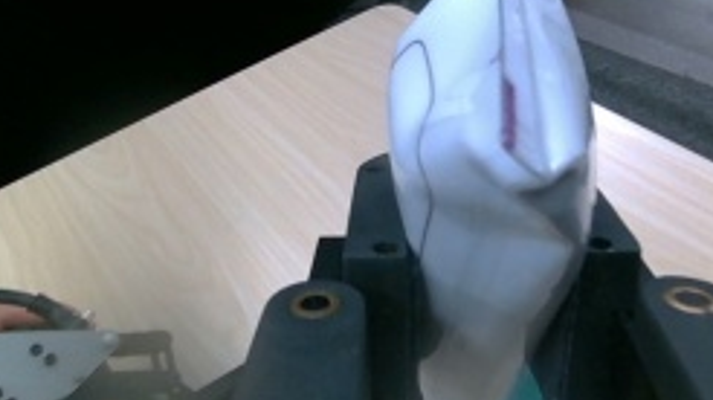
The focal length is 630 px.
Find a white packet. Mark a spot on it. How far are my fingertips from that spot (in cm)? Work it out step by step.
Where the fingertips would meet: at (457, 201), depth: about 11.2 cm
White packet: at (488, 91), depth: about 7.0 cm
Ahead = object depth - fingertip depth = 7.0 - 11.2 = -4.2 cm
Right of the fingertips: about 0.0 cm
Down from the fingertips: about -1.5 cm
Distance = sqrt(ahead^2 + right^2 + down^2) = sqrt((-4.2)^2 + 0.0^2 + (-1.5)^2) = 4.5 cm
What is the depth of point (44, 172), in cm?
57.5
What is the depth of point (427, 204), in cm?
7.6
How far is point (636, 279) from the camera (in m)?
0.078
